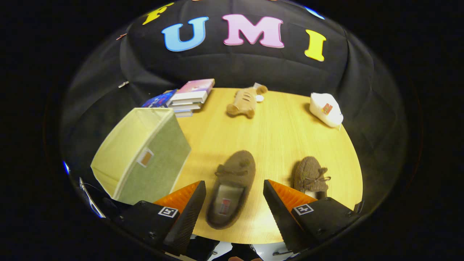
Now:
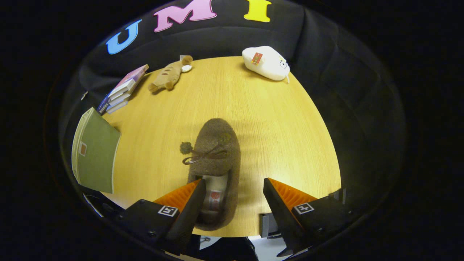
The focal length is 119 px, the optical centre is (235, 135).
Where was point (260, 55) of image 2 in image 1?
[330, 106]
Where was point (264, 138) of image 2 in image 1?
[331, 171]
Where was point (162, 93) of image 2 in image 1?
[240, 118]
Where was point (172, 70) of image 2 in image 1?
[252, 98]
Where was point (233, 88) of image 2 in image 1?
[306, 130]
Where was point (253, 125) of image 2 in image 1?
[325, 162]
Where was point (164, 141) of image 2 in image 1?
[259, 167]
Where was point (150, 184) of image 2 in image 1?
[242, 206]
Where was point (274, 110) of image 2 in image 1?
[334, 151]
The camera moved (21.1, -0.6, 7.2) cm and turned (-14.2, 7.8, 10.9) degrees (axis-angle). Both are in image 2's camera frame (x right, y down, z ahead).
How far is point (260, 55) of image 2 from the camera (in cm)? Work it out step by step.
Same point in image 1: (330, 106)
Lens distortion: too large to triangulate
Depth by eye: about 27.7 cm
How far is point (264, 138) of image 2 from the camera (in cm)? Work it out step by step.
Same point in image 1: (331, 171)
Lens distortion: too large to triangulate
Depth by eye: about 25.1 cm
